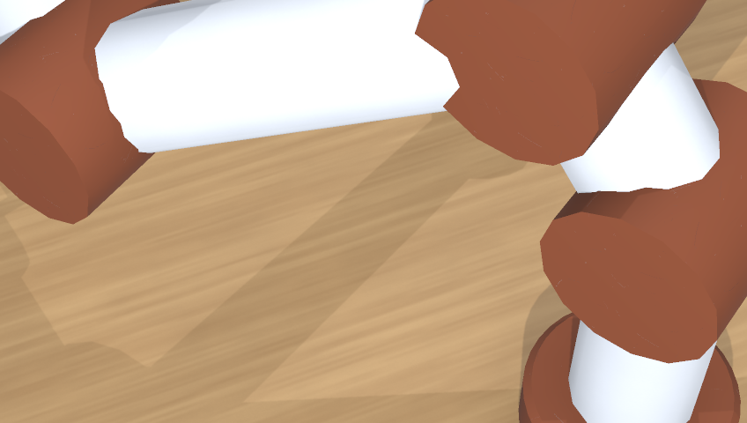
The camera is separated from the point at (9,33) by 0.657 m.
The point at (469,98) lies at roughly 0.579 m from the camera.
The point at (737,161) has a depth from the camera of 0.593 m.
Comparing the point at (138,110) with the point at (373,411), the nearer to the camera is the point at (138,110).
